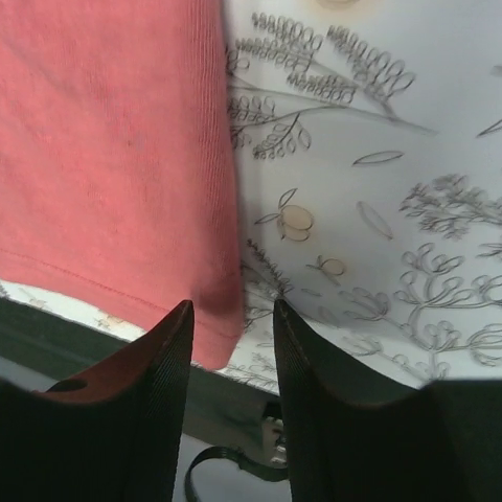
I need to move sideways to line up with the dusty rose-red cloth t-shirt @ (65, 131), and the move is 5.1 centimeters to the left.
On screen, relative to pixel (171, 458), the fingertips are higher.
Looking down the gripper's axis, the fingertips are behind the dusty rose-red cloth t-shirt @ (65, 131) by 2.9 centimeters.
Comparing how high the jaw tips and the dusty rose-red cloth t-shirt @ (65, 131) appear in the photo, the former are lower.
